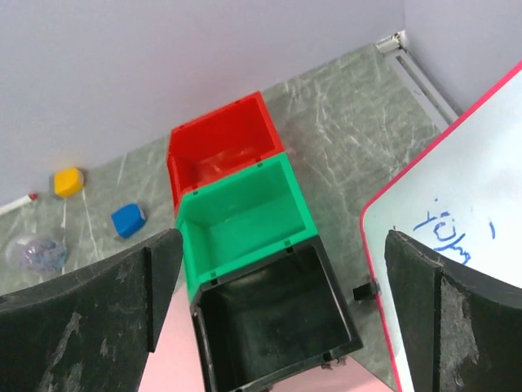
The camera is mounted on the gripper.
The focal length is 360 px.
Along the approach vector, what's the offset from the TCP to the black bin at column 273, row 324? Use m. About 0.072 metres
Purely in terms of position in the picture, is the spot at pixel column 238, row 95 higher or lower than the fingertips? Higher
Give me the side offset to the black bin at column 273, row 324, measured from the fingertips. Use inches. 0.8 inches left
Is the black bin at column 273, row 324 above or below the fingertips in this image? Below
